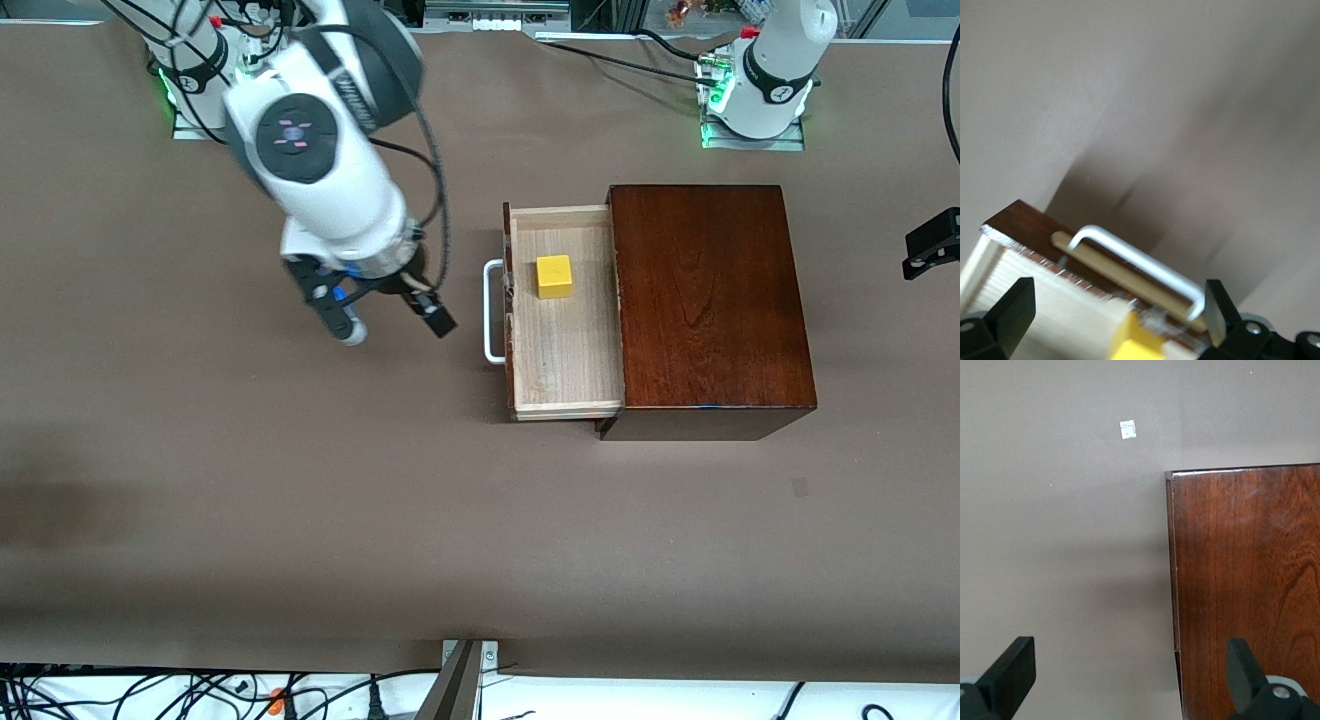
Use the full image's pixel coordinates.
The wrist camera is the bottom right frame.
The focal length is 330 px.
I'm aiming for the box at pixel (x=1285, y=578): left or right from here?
right
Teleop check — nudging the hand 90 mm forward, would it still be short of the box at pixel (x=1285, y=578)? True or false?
true
